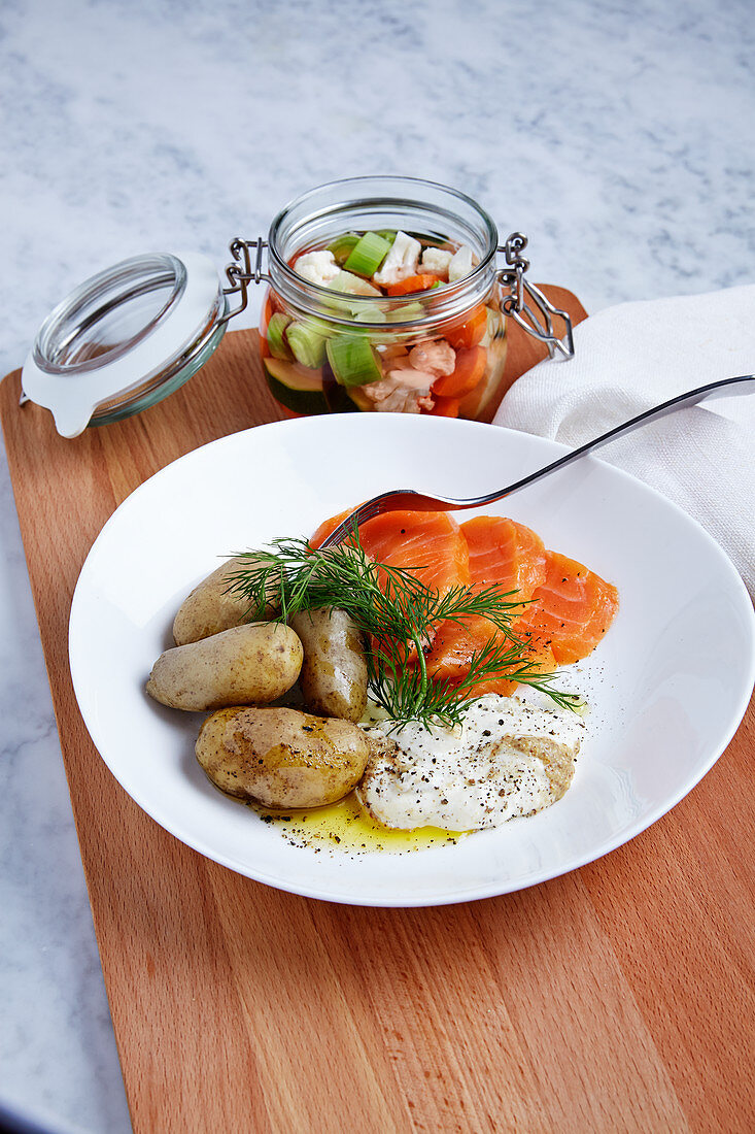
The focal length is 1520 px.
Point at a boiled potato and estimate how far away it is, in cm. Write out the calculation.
Pixel: (282, 756)
Opposite edges: (196, 748), (367, 762)
Size in pixels = √((367 - 196)² + (762 - 748)²) = 172 px
Physical size ≈ 5.8 cm
Depth = focal length × physical size / size in pixels = 1520 × 5.8 / 172 = 51.3 cm
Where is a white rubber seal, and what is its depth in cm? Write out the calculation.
Pixel: (133, 363)
Opposite edges: (52, 412), (218, 286)
Size in pixels = √((218 - 52)² + (412 - 286)²) = 208 px
Physical size ≈ 8.8 cm
Depth = focal length × physical size / size in pixels = 1520 × 8.8 / 208 = 64.3 cm
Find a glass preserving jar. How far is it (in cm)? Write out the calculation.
Pixel: (303, 313)
Opposite edges: (31, 354), (534, 286)
Size in pixels = √((534 - 31)² + (354 - 286)²) = 508 px
Physical size ≈ 21.3 cm
Depth = focal length × physical size / size in pixels = 1520 × 21.3 / 508 = 63.7 cm
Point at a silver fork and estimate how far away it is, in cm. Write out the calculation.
Pixel: (596, 442)
Opposite edges: (321, 544), (753, 381)
Size in pixels = √((753 - 321)² + (544 - 381)²) = 462 px
Physical size ≈ 18.2 cm
Depth = focal length × physical size / size in pixels = 1520 × 18.2 / 462 = 59.9 cm
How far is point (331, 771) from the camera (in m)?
0.514
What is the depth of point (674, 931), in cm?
51.4
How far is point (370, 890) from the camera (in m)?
0.492
